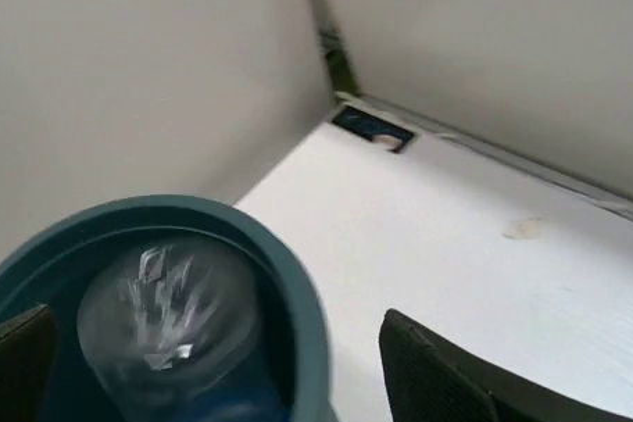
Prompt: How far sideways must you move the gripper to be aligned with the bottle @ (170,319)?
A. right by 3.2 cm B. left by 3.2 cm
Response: B

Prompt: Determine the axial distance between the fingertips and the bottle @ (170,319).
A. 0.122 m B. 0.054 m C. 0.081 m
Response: C

